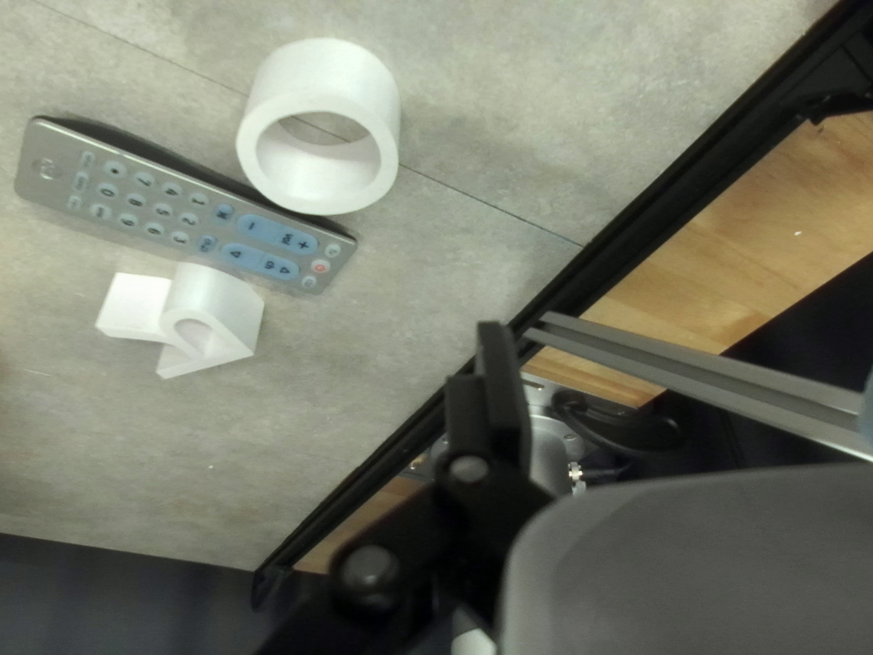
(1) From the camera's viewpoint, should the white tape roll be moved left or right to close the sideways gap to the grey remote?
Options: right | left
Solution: left
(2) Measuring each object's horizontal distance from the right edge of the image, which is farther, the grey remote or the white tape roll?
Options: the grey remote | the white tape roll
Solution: the grey remote
